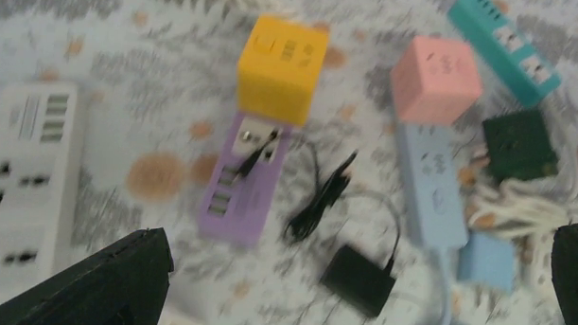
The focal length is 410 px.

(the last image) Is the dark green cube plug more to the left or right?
right
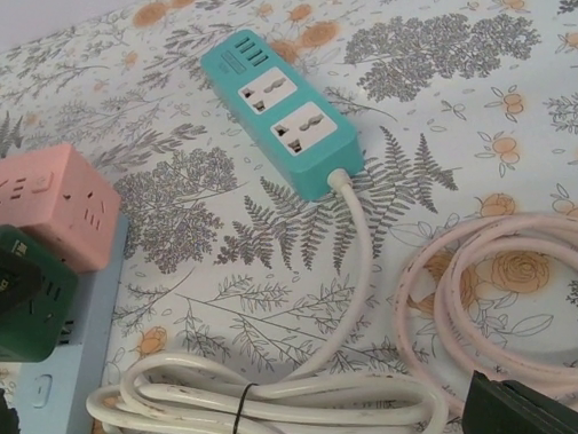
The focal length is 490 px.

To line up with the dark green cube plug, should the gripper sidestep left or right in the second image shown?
left
